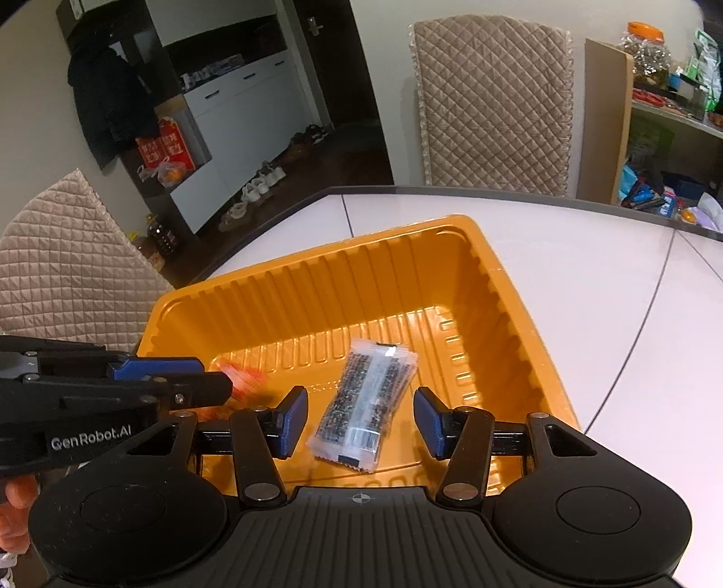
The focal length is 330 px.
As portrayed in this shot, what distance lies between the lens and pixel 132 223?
1759 millimetres

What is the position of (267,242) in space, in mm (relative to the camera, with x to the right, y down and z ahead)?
(-114, -86, 395)

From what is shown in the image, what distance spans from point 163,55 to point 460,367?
2.234m

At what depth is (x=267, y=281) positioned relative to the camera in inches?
9.84

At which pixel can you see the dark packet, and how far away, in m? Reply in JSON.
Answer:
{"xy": [366, 398], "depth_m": 0.203}

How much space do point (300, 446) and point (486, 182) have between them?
91.9cm

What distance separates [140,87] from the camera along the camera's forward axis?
134.9 cm

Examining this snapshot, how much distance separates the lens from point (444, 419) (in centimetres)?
9.9

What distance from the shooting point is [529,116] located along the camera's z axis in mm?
694

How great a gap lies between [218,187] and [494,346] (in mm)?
2213

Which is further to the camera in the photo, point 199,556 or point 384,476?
point 384,476

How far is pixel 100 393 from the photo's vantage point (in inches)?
3.58

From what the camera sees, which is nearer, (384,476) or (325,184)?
(384,476)

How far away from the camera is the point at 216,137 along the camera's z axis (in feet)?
5.982

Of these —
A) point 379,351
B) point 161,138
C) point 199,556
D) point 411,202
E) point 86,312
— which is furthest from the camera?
point 161,138

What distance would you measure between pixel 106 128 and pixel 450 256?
7.038ft

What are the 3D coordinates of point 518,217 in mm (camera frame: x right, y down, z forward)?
(167, -101, 322)

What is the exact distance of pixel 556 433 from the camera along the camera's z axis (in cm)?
7.6
